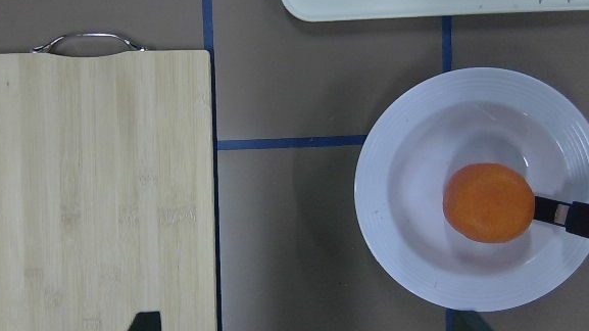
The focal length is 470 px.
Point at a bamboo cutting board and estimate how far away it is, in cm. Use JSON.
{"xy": [91, 148], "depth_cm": 47.1}
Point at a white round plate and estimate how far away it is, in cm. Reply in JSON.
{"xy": [462, 117], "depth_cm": 46.5}
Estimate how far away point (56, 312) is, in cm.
47.6
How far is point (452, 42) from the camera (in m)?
0.483
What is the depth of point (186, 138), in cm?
47.4
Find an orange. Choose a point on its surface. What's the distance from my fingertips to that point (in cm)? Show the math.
Where the fingertips would meet: at (301, 323), depth ≈ 16.0 cm
Orange: at (488, 197), depth ≈ 41.5 cm
Forward = object depth - fingertip depth = 41.5 - 16.0 = 25.5 cm
Right of the fingertips ≈ 18.4 cm
Down from the fingertips ≈ -1.8 cm
Distance = sqrt(forward^2 + right^2 + down^2) = sqrt(25.5^2 + 18.4^2 + (-1.8)^2) = 31.5 cm
